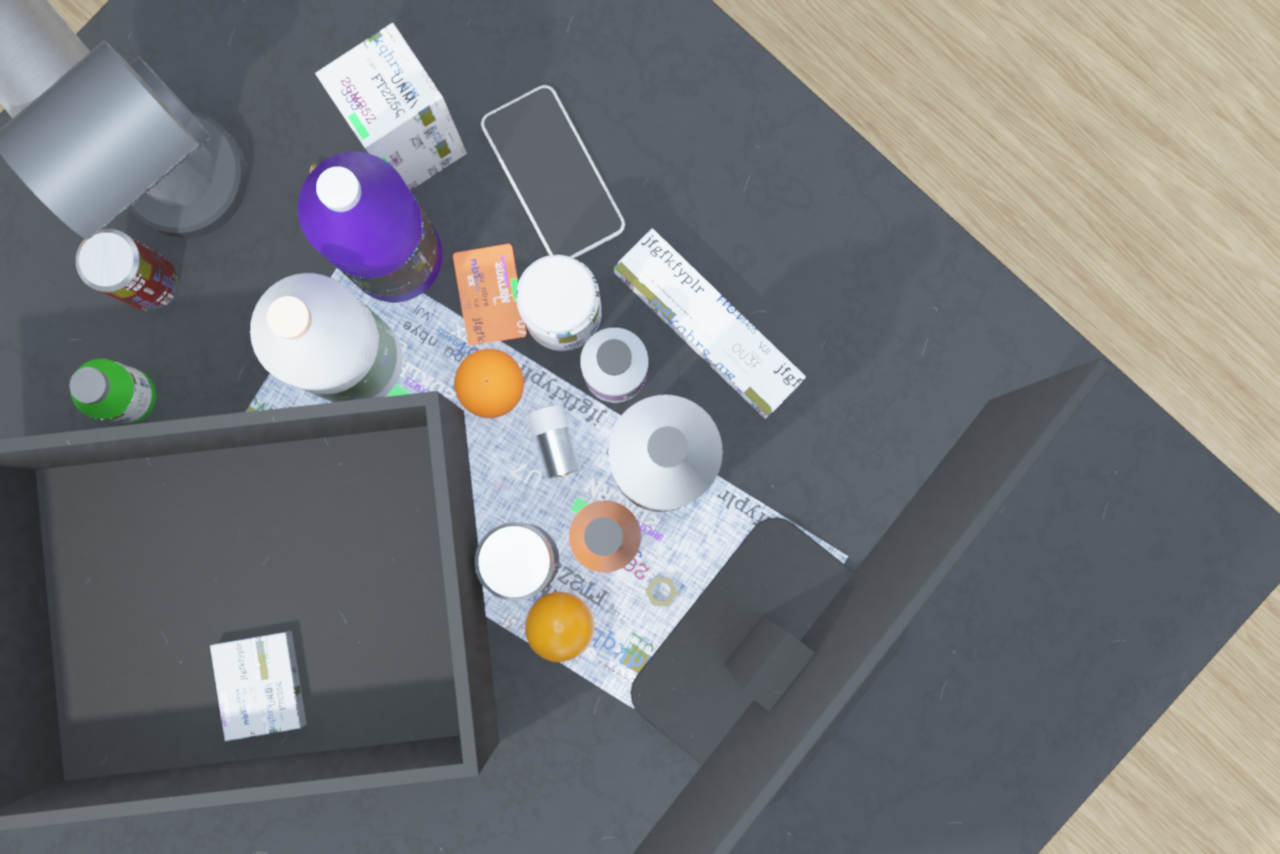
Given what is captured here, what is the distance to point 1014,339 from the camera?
160.1cm

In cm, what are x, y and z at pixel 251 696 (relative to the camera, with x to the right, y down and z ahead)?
(-34.1, 23.7, 154.2)

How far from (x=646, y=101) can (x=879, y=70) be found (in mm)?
970

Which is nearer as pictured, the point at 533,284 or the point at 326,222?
the point at 326,222

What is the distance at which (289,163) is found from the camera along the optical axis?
1608mm

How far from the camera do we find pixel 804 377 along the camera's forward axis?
1562 millimetres

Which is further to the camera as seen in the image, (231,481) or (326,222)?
(231,481)

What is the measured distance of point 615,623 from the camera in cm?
158.1

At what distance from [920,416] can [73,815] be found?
795 millimetres

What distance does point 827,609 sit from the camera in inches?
56.29

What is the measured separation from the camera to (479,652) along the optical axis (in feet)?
4.848

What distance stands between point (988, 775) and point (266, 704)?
0.645m

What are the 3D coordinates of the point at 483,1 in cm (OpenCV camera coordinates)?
(-14.4, -39.2, 161.8)

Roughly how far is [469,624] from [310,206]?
35.6 cm

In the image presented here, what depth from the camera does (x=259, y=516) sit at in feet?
5.193

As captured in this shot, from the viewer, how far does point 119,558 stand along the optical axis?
1.580m

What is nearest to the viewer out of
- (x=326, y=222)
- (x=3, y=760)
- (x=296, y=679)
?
(x=326, y=222)

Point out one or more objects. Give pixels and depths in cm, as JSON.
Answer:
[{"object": "box", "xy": [708, 323], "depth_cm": 156.5}, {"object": "jar", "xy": [559, 302], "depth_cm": 146.8}]
